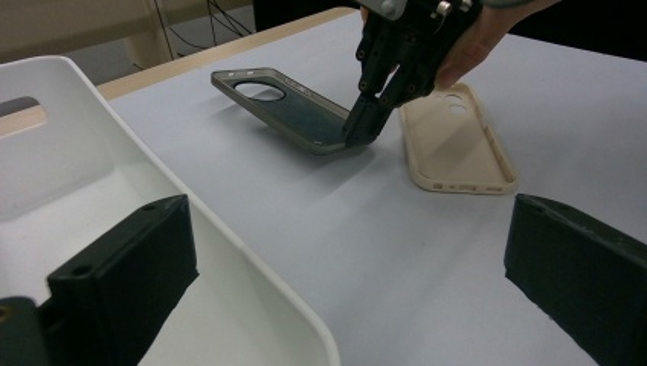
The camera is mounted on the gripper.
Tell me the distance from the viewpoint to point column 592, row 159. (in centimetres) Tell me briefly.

Approximately 29.7 centimeters.

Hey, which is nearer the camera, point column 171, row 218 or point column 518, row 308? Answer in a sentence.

Point column 171, row 218 sits closer.

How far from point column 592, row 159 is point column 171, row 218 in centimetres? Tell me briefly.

Just about 35.6 centimeters.

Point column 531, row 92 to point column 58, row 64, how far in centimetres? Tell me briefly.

45.2 centimeters

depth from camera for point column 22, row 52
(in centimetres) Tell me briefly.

About 126.1 centimeters.

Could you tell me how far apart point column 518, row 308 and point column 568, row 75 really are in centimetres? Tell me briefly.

About 35.7 centimeters apart.

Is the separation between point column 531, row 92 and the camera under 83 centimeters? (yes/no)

yes

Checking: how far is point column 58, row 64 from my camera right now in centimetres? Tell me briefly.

Close to 21.7 centimeters.

